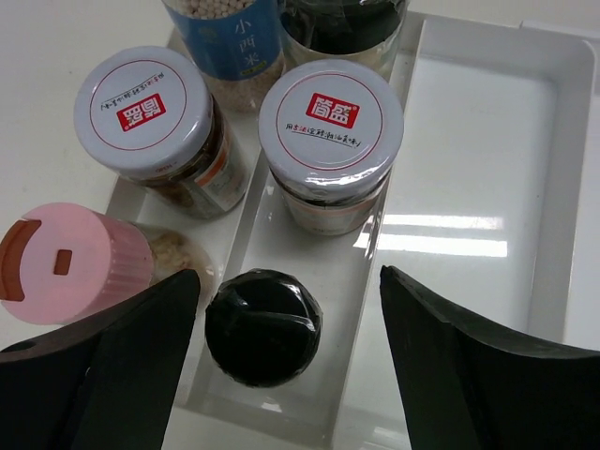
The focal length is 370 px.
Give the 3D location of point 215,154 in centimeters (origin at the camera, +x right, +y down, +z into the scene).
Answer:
(-4.2, -3.6, 18.0)

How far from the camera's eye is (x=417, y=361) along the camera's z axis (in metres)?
0.102

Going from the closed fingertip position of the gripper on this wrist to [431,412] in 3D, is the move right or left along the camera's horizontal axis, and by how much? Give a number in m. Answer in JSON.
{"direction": "right", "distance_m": 0.037}

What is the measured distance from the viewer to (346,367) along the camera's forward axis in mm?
218

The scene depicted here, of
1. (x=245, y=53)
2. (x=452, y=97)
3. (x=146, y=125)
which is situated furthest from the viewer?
(x=452, y=97)

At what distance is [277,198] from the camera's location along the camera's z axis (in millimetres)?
247

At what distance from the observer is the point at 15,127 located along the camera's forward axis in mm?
274

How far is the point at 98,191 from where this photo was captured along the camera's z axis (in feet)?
0.851

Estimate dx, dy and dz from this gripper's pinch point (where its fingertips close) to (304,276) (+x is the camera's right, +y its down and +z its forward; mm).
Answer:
(7, 11, 86)

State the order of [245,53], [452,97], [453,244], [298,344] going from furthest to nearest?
[452,97], [453,244], [245,53], [298,344]

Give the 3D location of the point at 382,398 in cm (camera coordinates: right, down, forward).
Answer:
(4.7, 10.0, 21.4)

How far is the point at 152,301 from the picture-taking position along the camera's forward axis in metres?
0.107

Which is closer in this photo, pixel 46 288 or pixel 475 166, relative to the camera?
pixel 46 288

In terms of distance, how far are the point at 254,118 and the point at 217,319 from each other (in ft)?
0.561

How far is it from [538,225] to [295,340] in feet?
0.617

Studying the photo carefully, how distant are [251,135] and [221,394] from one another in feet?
0.557

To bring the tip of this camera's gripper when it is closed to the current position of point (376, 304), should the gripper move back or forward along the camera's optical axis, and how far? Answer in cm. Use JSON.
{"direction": "forward", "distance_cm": 7.7}

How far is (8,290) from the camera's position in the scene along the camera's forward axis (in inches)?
5.32

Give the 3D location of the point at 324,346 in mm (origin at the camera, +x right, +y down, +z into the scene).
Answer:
(14, 72, 225)

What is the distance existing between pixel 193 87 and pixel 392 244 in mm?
147

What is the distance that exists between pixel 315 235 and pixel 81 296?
140 millimetres

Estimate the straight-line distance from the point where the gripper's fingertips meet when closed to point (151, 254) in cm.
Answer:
6.3

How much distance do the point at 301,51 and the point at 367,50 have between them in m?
0.031

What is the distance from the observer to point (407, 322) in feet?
0.364

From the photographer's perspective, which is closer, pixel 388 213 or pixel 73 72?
pixel 388 213

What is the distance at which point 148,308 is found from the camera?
0.103 metres

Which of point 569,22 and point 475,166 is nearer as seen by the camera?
point 475,166
